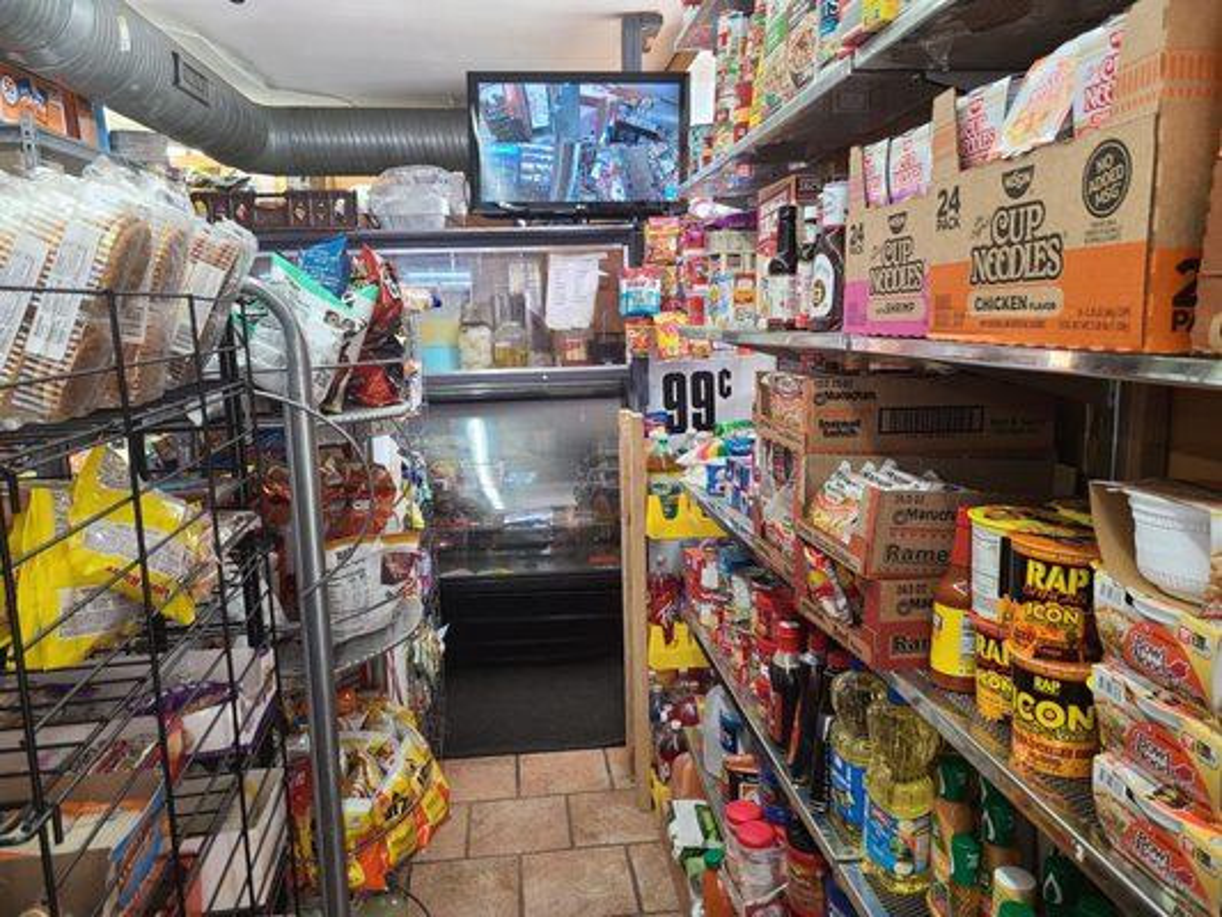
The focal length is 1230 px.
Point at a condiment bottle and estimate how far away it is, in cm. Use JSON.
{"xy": [954, 617], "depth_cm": 141.7}
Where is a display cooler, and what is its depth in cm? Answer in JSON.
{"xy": [519, 464], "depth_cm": 400.6}
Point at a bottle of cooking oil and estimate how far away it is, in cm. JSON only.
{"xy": [899, 796], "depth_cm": 153.5}
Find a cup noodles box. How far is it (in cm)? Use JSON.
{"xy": [886, 251], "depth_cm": 149.5}
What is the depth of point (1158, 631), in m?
1.080
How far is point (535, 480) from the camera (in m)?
4.016
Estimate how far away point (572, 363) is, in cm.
368.3
